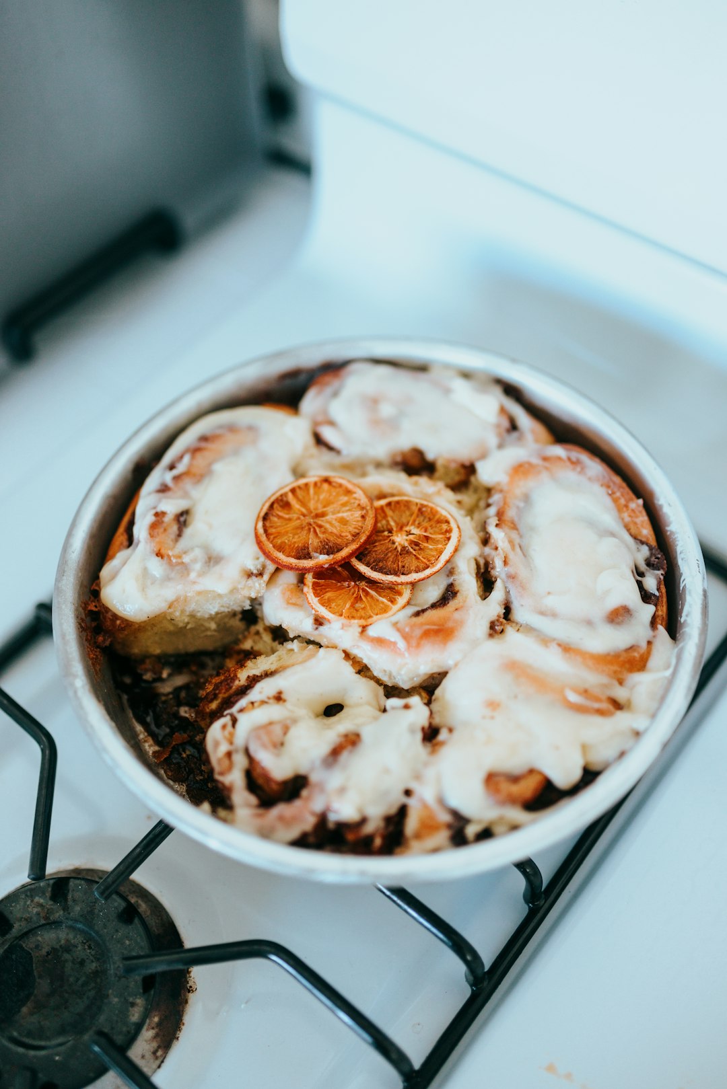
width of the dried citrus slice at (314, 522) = 5 cm
